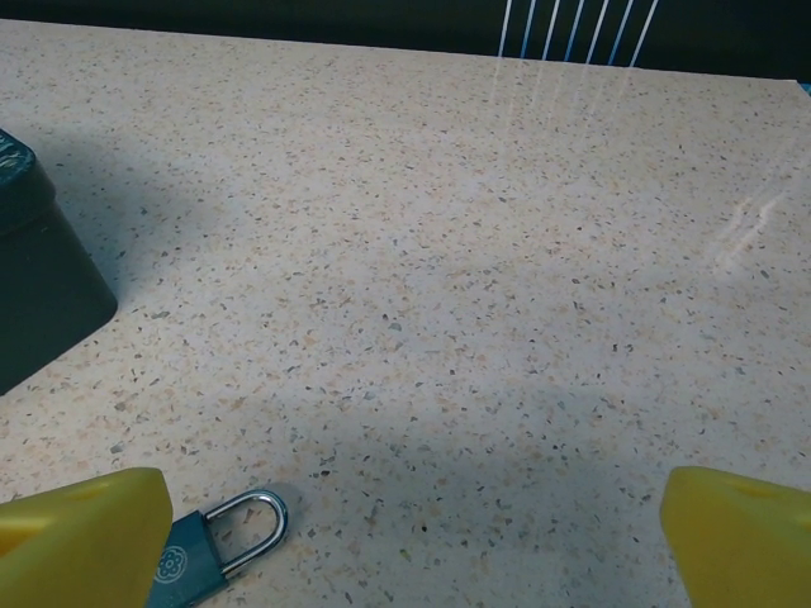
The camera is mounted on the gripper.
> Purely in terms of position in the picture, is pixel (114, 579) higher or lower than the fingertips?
In the picture, pixel (114, 579) appears lower than the fingertips.
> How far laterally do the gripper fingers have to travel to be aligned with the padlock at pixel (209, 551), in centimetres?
Maybe 6.0cm left.
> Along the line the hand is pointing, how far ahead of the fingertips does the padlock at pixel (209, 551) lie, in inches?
About 1.2in along the axis.
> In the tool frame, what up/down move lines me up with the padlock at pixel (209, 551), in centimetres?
It's 5.6cm down in the gripper's frame.
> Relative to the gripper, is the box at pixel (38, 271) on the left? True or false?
true
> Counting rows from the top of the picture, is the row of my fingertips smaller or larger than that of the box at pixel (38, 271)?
The row number is larger for the fingertips.
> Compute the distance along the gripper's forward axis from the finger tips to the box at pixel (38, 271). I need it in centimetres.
About 9.3cm along the axis.
